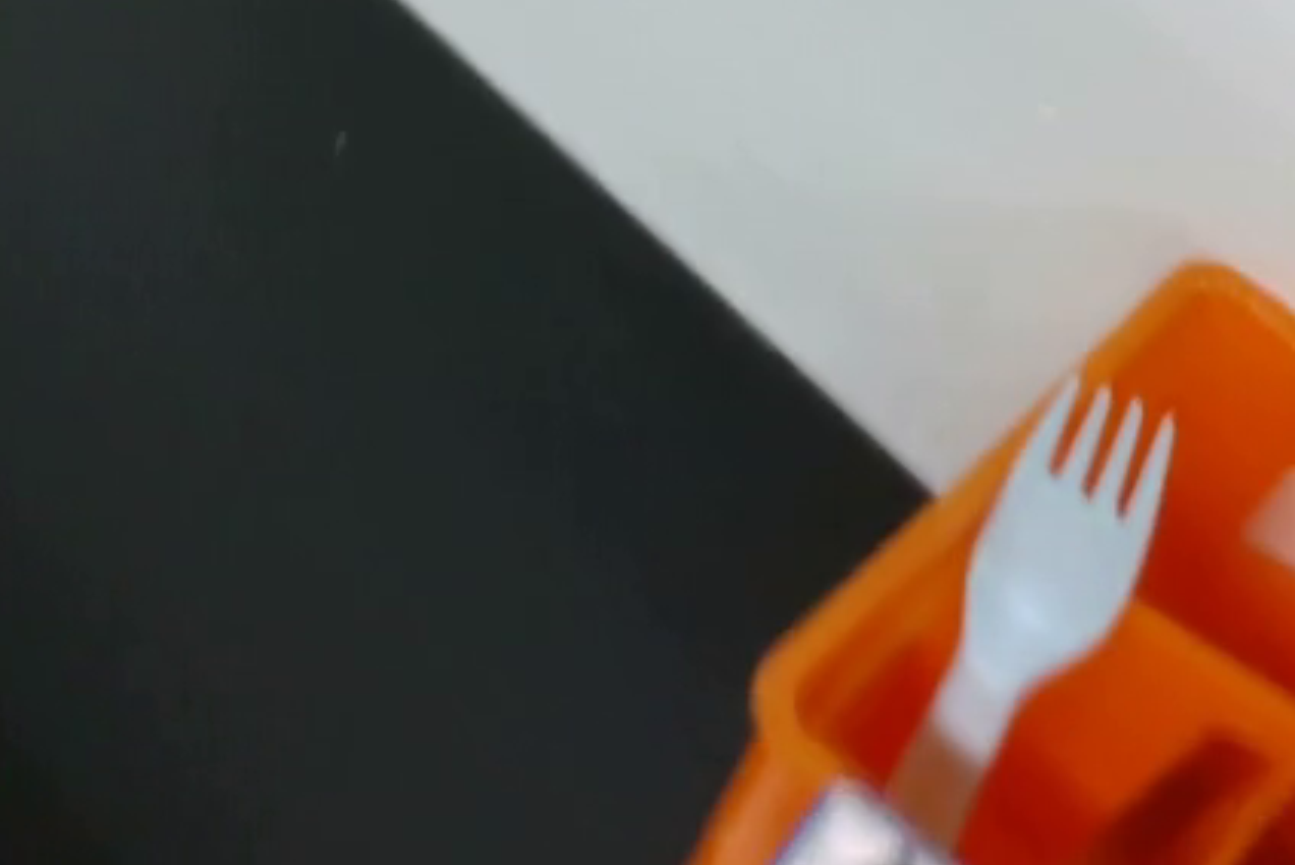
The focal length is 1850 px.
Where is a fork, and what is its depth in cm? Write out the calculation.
Position in the image: (1061, 551)
Opposite edges: (967, 588), (1094, 649)
Apparent size = √((1094 − 967)² + (649 − 588)²) = 141 px
True size ≈ 2.1 cm
Depth = focal length × true size / apparent size = 1850 × 2.1 / 141 = 27.6 cm
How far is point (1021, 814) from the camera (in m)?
0.344
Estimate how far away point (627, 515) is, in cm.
41.5
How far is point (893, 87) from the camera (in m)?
0.390
